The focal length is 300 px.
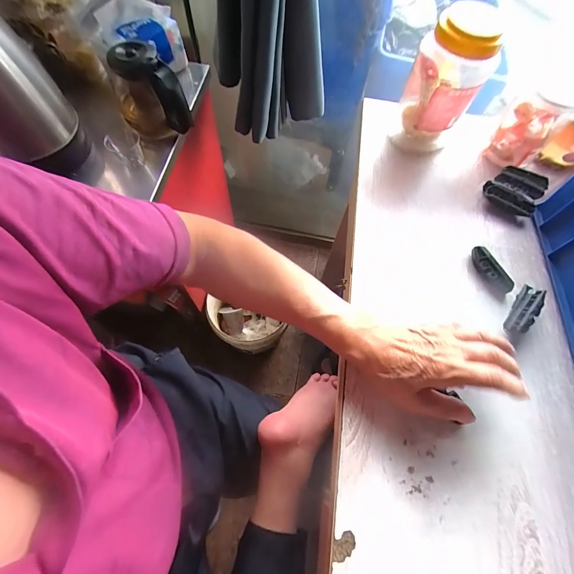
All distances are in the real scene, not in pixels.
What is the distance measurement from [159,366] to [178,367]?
28 millimetres

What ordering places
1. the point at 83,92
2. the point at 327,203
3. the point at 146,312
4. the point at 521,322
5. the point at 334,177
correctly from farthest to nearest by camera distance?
the point at 327,203, the point at 334,177, the point at 146,312, the point at 83,92, the point at 521,322

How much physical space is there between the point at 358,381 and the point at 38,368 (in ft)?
0.968

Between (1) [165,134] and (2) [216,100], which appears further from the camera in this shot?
(2) [216,100]

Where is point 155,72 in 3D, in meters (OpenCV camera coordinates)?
(-0.213, -0.348, 0.499)

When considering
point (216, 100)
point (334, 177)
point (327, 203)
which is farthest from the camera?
point (327, 203)

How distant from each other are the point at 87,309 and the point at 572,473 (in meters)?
0.517

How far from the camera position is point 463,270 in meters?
0.422

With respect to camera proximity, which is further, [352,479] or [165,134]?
[165,134]

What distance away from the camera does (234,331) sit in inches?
42.45

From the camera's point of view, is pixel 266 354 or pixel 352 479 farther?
pixel 266 354

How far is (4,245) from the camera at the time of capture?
0.184 metres

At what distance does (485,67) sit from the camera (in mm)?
397

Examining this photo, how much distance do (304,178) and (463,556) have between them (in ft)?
4.128

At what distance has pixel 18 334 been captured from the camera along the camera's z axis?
193 mm

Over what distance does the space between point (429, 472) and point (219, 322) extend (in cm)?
86.7

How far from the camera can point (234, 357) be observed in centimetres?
114.4

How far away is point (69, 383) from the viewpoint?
8.79 inches

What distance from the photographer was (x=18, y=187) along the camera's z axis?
0.649ft

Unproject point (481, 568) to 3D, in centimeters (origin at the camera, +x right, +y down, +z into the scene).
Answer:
(18.4, 26.6, 28.3)

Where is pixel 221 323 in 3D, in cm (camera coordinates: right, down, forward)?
(-23.4, 13.3, 109.0)

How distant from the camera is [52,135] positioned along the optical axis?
0.508 m

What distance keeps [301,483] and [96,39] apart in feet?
2.894
